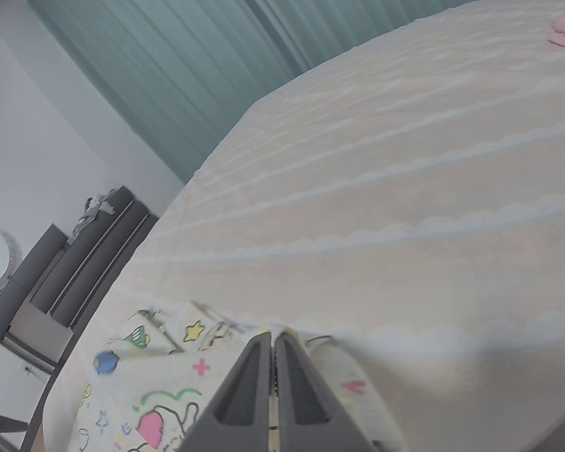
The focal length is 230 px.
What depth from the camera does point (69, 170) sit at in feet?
4.965

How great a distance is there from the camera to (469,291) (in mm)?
110

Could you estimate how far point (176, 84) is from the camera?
1.469 meters

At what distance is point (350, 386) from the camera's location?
3.58 inches

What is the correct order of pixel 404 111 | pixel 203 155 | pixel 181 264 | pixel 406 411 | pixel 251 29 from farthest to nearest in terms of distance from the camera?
1. pixel 203 155
2. pixel 251 29
3. pixel 181 264
4. pixel 404 111
5. pixel 406 411

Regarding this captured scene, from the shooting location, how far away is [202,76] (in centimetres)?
140.0

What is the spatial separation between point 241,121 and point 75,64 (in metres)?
1.988

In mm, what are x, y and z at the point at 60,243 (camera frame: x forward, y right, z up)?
(1280, -1637, -147)

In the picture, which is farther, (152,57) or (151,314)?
(152,57)

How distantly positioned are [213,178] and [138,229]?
1629 millimetres

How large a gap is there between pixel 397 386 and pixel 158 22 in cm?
196.3

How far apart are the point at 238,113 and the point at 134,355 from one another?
1.722 meters

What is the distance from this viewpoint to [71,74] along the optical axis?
1.304 m

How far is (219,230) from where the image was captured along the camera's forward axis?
1.088 feet

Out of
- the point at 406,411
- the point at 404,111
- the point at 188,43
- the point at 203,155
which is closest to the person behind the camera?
the point at 406,411

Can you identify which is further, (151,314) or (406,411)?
(151,314)

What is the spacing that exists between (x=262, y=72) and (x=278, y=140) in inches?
46.11

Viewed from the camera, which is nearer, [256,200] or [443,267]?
[443,267]

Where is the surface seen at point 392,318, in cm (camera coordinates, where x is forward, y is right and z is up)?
(12.8, 6.6, -5.5)

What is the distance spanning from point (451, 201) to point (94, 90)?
2.548 m

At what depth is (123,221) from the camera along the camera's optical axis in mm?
1670

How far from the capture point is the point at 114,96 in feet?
5.196

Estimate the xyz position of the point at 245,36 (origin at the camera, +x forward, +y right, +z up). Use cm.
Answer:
(113.8, -20.8, 114.3)
